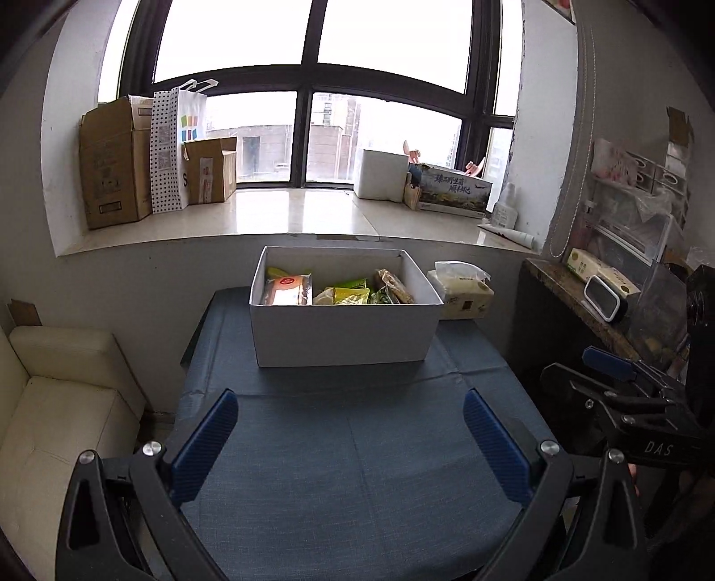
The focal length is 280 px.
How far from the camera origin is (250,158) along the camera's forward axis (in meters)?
0.91

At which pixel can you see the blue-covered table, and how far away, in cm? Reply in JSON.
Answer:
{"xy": [348, 469], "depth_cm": 29.6}

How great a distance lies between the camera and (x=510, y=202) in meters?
0.79

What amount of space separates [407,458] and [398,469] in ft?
0.07

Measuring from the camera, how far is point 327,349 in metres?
0.41

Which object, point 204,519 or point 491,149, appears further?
point 491,149

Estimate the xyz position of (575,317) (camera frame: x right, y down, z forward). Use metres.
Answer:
(1.019, 0.034, 0.948)

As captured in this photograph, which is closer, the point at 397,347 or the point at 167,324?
the point at 397,347

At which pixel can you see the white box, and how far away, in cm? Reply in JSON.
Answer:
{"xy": [344, 335], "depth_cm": 40.2}

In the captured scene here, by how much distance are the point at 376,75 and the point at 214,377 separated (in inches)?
44.10

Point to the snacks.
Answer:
(339, 290)

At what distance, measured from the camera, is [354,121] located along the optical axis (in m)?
0.90

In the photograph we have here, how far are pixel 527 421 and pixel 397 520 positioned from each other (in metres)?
0.28

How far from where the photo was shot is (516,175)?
759 millimetres

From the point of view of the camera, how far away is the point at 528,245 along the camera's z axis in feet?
2.37

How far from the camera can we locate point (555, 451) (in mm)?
60

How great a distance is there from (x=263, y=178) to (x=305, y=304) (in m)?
0.81

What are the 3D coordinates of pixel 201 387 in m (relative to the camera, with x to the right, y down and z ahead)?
(-0.231, 0.118, 0.362)

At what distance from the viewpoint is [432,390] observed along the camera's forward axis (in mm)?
414

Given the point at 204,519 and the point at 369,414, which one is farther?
the point at 369,414
